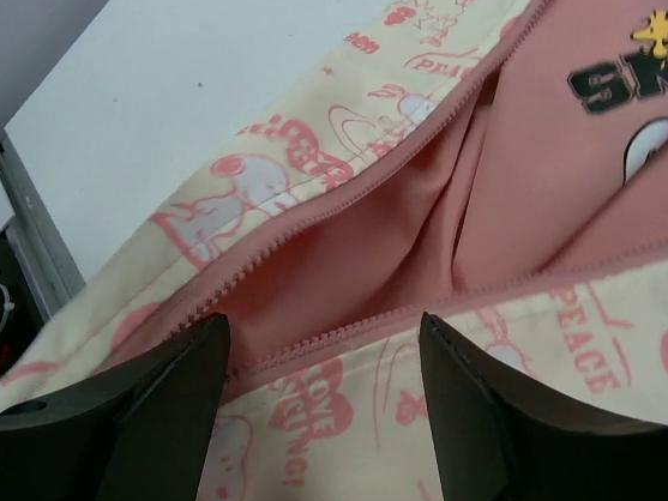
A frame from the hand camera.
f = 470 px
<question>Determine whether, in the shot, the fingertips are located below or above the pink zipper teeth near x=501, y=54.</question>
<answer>Below.</answer>
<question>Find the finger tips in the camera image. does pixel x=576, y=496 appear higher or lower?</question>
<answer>Lower.</answer>
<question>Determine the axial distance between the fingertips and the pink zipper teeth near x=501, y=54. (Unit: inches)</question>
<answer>7.2 in.</answer>
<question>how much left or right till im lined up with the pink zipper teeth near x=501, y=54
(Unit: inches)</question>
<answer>Right: 3.7 in.</answer>
